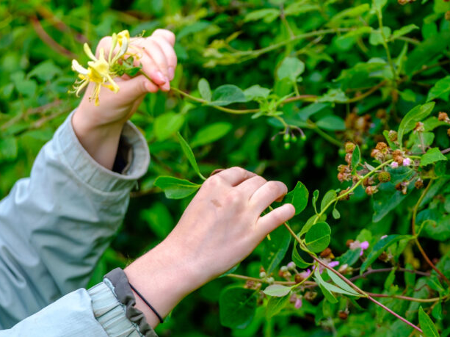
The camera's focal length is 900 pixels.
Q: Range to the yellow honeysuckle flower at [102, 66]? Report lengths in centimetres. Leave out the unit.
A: 83.7
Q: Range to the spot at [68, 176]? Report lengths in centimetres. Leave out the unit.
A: 114.4
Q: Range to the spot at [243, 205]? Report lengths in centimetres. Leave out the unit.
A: 82.3
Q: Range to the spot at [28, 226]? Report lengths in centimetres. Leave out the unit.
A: 116.8
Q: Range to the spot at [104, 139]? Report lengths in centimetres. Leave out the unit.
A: 115.6
